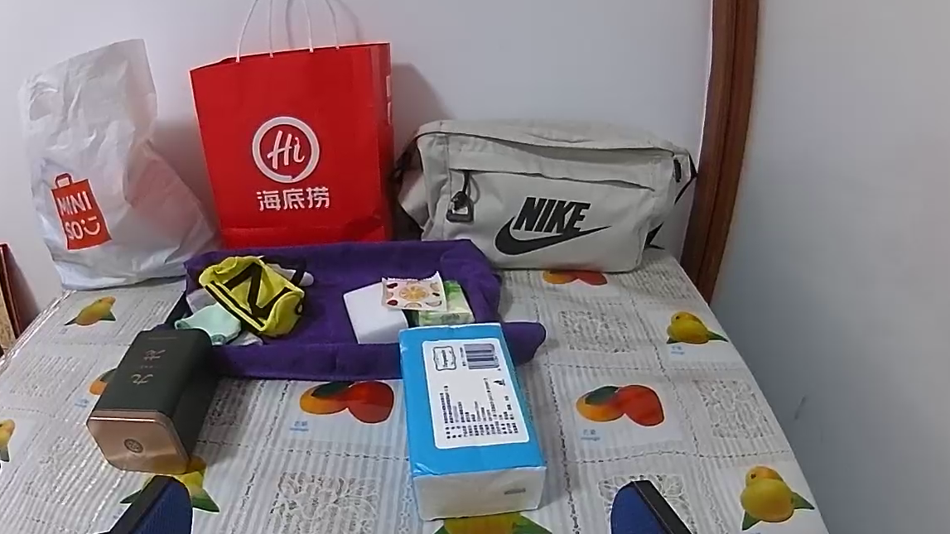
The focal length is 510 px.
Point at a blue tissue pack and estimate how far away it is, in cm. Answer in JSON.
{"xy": [476, 459], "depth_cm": 32.0}
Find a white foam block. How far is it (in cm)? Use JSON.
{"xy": [375, 321], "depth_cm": 48.2}
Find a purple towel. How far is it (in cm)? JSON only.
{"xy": [320, 347], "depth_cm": 45.3}
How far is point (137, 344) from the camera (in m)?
0.425
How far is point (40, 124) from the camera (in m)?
0.473
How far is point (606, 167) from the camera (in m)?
0.569
